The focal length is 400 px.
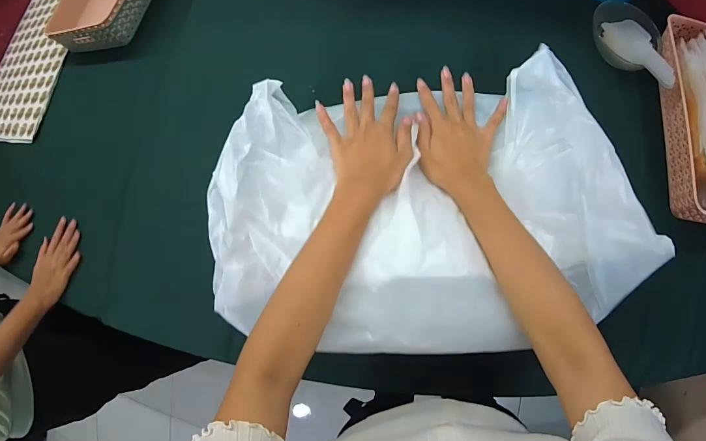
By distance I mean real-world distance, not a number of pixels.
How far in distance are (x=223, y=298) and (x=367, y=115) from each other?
0.247m

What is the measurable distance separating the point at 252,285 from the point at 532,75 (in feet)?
1.225

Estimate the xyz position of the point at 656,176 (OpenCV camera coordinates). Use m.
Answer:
(0.423, -0.045, 0.441)

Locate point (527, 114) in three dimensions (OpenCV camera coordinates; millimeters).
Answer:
(189, -111, 392)

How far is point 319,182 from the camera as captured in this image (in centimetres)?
41.6

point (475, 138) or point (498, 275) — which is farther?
point (475, 138)

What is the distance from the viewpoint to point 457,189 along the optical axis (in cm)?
39.3

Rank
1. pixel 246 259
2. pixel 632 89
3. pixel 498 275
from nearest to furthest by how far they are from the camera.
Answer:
pixel 498 275
pixel 246 259
pixel 632 89

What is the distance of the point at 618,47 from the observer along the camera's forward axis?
44.5cm

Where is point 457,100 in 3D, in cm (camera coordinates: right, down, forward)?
(12.0, -13.7, 43.6)

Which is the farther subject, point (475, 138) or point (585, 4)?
point (585, 4)

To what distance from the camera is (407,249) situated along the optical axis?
35.5 centimetres

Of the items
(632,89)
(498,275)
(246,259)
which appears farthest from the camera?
(632,89)

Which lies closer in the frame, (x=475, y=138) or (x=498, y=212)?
(x=498, y=212)

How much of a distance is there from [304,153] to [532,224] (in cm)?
25.0

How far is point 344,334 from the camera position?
35.6cm

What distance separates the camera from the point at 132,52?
23.85 inches

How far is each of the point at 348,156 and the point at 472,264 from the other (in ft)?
0.531

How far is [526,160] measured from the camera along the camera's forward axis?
385 millimetres

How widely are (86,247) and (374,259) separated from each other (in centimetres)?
48.4

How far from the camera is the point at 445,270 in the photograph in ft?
1.138

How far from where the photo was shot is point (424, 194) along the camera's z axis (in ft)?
1.267

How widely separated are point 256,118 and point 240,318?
0.673ft
